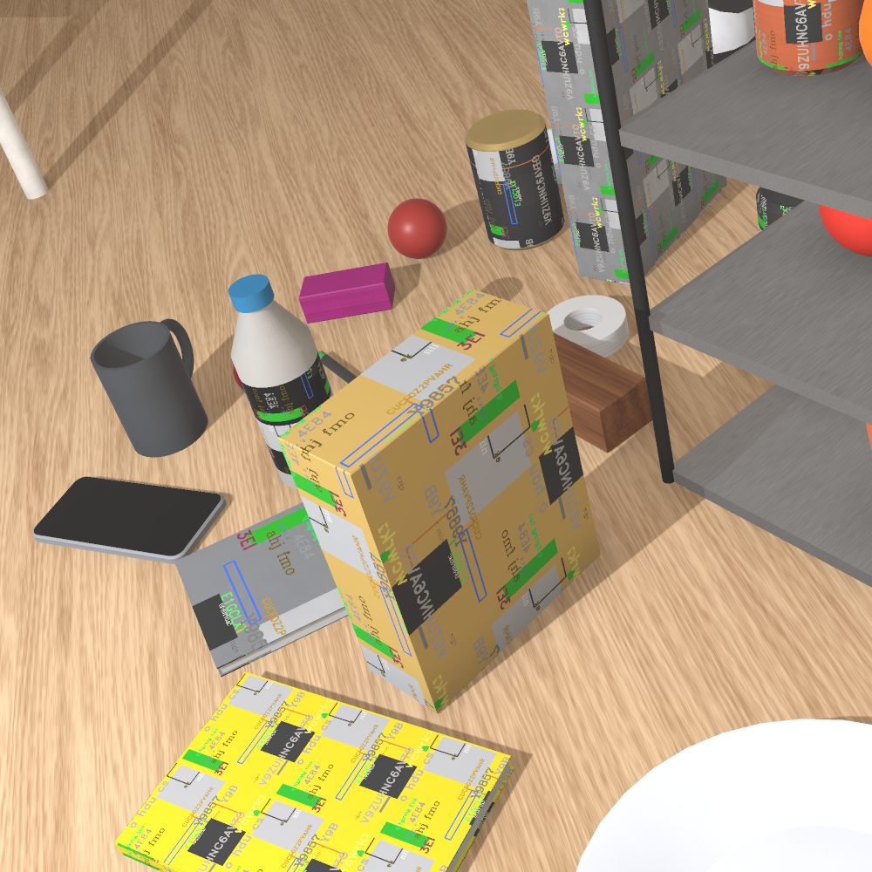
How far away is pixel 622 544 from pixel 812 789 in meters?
0.23

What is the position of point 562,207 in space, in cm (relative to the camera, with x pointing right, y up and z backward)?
(11.8, 21.5, -119.1)

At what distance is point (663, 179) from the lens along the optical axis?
108.7 cm

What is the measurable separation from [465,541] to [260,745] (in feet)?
0.59

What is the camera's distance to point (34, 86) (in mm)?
1873

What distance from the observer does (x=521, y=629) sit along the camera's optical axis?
2.664 feet

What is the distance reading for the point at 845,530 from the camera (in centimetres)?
80.3

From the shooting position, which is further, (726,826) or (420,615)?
(420,615)

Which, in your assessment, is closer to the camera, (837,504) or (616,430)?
(837,504)

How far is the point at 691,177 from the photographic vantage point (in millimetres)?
1127

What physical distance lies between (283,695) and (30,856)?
0.584ft

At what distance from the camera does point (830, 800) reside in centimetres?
66.2

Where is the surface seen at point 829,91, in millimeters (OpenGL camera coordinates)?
(218, 190, -701)

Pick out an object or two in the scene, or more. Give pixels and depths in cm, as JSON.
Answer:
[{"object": "phone", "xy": [130, 519], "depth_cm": 99.0}, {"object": "bottle", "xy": [275, 364], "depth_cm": 90.7}]

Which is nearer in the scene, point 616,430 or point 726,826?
point 726,826

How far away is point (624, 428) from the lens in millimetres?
929

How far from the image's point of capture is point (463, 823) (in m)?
0.70

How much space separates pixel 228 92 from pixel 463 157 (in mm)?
460
